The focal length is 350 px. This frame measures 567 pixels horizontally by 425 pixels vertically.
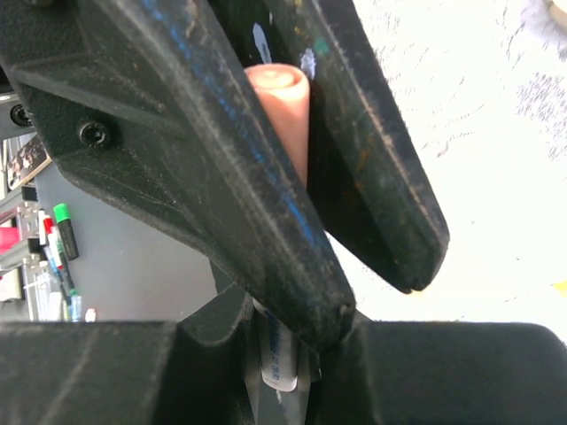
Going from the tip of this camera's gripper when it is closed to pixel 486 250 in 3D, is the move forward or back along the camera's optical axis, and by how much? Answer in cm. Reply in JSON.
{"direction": "forward", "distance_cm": 19.1}

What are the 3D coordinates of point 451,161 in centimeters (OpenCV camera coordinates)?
(17.4, -5.7, 36.0)

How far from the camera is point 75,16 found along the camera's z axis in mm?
69

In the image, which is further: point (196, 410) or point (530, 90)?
point (530, 90)

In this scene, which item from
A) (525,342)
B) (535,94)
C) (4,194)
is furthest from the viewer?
(4,194)

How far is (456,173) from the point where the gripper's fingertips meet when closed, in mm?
282

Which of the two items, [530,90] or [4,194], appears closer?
[530,90]

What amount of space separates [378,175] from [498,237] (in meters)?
0.337

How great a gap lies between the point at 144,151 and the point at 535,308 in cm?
37.2

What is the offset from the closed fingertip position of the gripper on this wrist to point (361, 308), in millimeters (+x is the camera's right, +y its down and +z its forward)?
(89, 85, 243)

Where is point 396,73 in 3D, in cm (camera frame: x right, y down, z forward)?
(12.7, -16.1, 39.1)

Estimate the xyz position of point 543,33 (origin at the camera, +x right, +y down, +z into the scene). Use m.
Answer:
(0.249, -0.176, 0.331)

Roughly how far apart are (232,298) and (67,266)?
2.174 feet

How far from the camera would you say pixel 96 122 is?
8.4 cm

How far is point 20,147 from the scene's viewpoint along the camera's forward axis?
2.396 ft

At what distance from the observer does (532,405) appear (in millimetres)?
30

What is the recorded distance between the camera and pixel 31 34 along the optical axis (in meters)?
0.073

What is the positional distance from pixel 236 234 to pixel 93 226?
635mm

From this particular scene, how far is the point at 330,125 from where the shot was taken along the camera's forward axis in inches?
2.56

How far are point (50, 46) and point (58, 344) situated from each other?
69 millimetres

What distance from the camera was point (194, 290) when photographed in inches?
19.67

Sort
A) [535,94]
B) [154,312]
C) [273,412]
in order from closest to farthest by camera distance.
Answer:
[535,94] → [273,412] → [154,312]

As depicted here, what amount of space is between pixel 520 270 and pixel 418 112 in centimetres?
18.9

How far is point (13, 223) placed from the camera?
72.5cm

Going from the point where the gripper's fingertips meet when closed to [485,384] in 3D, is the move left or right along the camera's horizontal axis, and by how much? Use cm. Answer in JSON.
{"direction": "right", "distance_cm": 2.0}

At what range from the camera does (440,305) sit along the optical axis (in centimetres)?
35.5
